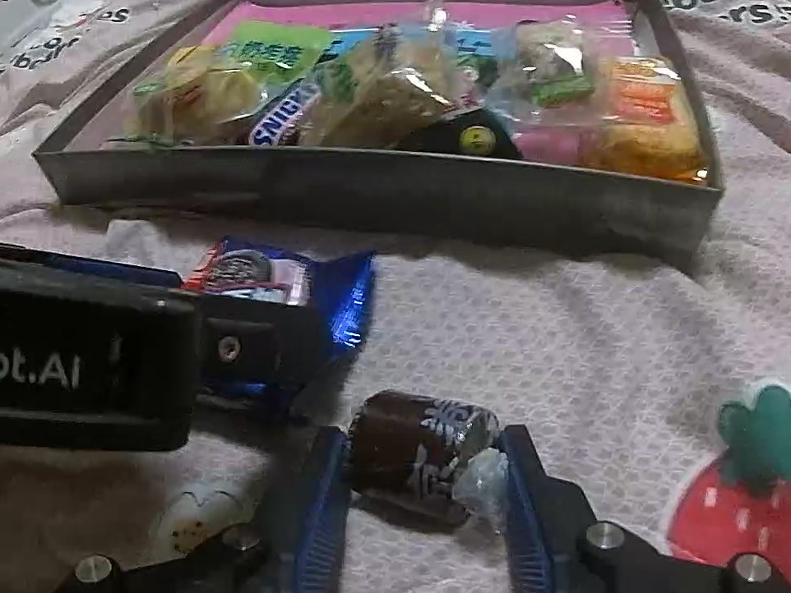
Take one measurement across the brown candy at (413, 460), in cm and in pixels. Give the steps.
Physical size ≈ 2.7 cm
Opposite edges: (395, 507), (439, 398)
Apparent size = √((439 - 395)² + (507 - 398)²) = 118 px
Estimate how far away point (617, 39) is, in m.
0.247
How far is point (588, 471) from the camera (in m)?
0.116
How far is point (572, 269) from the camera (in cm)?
15.3
